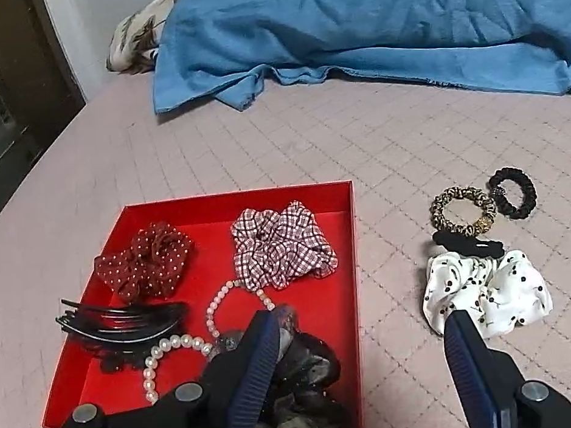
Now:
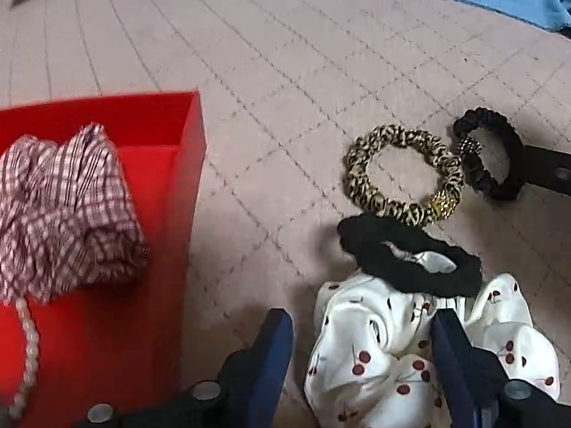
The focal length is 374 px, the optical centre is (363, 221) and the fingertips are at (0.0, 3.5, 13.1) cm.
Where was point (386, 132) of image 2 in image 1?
[450, 191]
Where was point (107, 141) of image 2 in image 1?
[306, 209]
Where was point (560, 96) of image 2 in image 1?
[563, 145]
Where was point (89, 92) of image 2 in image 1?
[270, 185]
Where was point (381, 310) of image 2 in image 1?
[456, 265]
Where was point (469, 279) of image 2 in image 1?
[497, 250]
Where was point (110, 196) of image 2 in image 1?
[316, 233]
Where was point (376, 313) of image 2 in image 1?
[453, 266]
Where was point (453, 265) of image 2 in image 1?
[485, 244]
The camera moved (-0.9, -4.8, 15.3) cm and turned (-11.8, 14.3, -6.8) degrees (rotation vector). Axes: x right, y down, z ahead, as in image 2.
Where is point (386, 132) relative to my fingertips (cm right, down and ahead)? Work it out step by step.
In image 1: (450, 191)
Lens distortion: too large to triangulate
Depth by eye ≈ 18.6 cm
Right of the camera = (x - centre x) × depth / focal length = (386 - 363) × 18.6 / 374 = 1.1 cm
Down from the camera = (y - centre y) × depth / focal length = (132 - 221) × 18.6 / 374 = -4.4 cm
Offset = (right, down, depth) - fingertips = (1.1, -4.4, 18.6) - (0.0, 3.5, 13.1) = (1.1, -7.9, 5.5) cm
Is that point where the fingertips would close? no
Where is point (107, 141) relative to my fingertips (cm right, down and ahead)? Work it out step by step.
In image 1: (306, 209)
Lens distortion: too large to triangulate
Depth by eye ≈ 12.6 cm
Right of the camera ≈ -10.6 cm
Down from the camera ≈ -3.3 cm
Offset = (right, down, depth) - fingertips = (-10.6, -3.3, 12.6) - (0.0, 3.5, 13.1) = (-10.6, -6.8, -0.5) cm
Is that point where the fingertips would close? no
